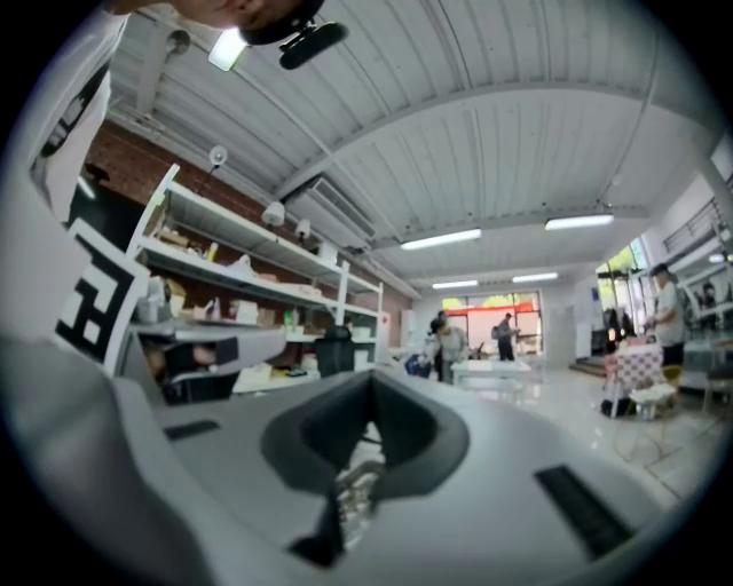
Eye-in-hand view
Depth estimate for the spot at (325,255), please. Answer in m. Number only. 1.98
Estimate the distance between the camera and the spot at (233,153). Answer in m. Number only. 1.39
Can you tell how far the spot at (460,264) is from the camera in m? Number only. 3.99
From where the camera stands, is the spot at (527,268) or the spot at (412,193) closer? spot at (412,193)
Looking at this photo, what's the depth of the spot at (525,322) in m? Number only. 4.32
